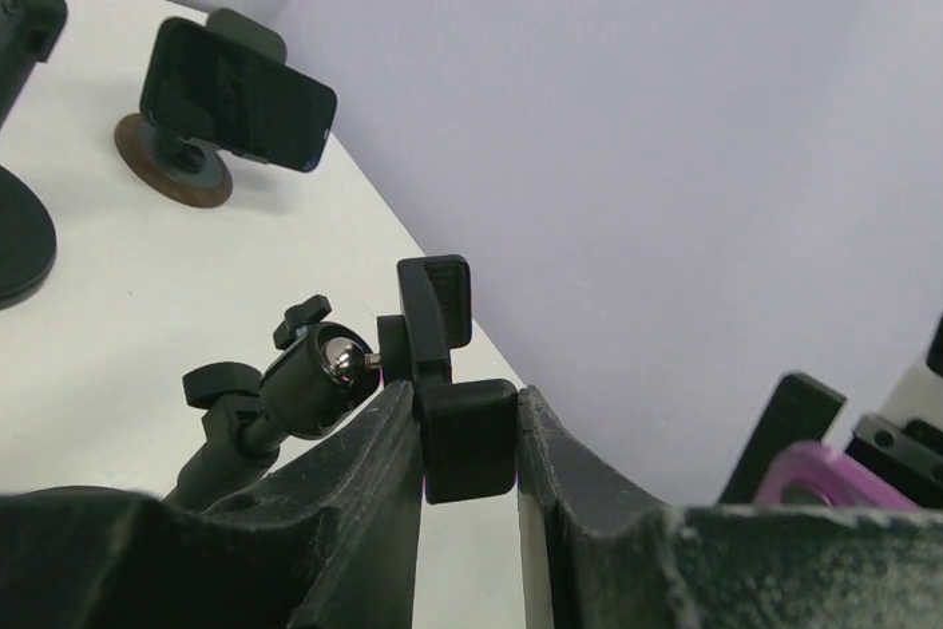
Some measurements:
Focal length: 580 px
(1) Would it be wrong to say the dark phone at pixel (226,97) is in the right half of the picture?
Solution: yes
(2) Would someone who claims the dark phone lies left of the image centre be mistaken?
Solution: no
